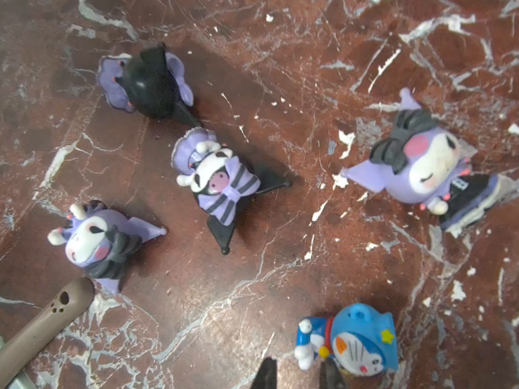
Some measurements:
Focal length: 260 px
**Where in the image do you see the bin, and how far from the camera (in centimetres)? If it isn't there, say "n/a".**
n/a

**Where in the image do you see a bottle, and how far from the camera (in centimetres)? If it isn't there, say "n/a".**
n/a

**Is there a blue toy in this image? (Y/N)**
Y.

